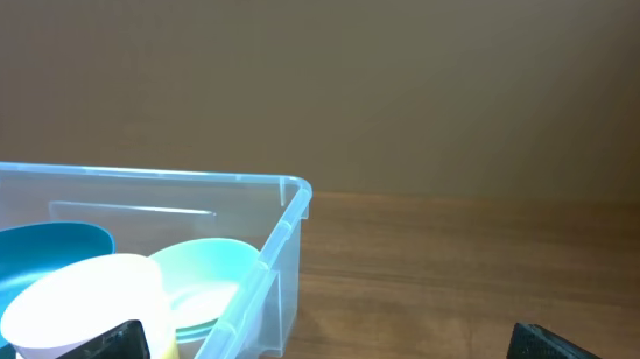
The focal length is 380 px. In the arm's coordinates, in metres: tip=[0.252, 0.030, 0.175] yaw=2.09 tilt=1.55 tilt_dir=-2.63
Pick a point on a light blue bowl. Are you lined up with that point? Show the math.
Light blue bowl: at (16, 254)
Spot straight below the gripper: below the picture
Error right in the picture ≈ -0.323 m
Error up in the picture ≈ 0.245 m
Picture right, in the arm's axes = (cos(yaw), sin(yaw)) = (cos(2.09), sin(2.09)) = (-0.496, 0.868)
Picture up, in the arm's axes = (-sin(yaw), cos(yaw)) = (-0.868, -0.496)
Move = error right × picture right + error up × picture up = -0.323 × (-0.496, 0.868) + 0.245 × (-0.868, -0.496) = (-0.052, -0.402) m
New position = tip + move = (0.252, 0.030) + (-0.052, -0.402) = (0.200, -0.372) m
Length of the move = √((-0.052)² + (-0.402)²) = 0.405 m
Lined up (within 0.02 m)? 0.405 ≥ 0.02, so no
